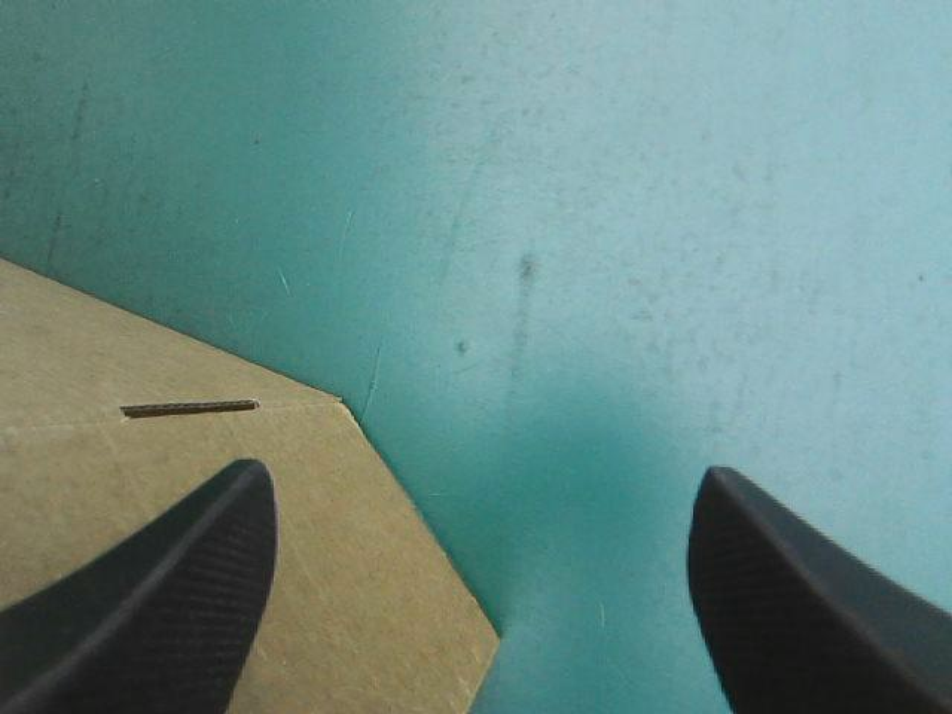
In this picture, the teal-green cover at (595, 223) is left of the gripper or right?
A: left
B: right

B: right

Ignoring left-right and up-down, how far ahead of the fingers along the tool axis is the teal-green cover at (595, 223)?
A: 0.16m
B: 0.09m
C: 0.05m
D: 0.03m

A: 0.16m

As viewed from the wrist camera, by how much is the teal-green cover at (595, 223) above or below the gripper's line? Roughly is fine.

Up by 0.01m

